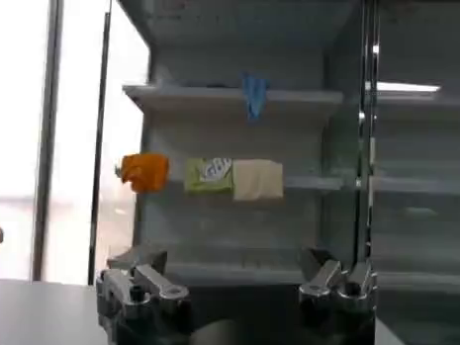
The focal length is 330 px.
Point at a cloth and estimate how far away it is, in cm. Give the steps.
Position in the image: (258, 174)
Endpoints: (233, 179), (282, 179)
Apparent size = 282 - 233 = 49 px
True size ≈ 18.5 cm
Depth = focal length * true size / apparent size = 330 * 18.5 / 49 = 124.6 cm
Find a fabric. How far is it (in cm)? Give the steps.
Position in the image: (208, 172)
Endpoints: (185, 175), (230, 175)
Apparent size = 230 - 185 = 45 px
True size ≈ 17.7 cm
Depth = focal length * true size / apparent size = 330 * 17.7 / 45 = 129.8 cm
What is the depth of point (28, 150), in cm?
200.2
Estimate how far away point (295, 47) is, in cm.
163.0
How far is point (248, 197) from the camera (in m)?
1.249
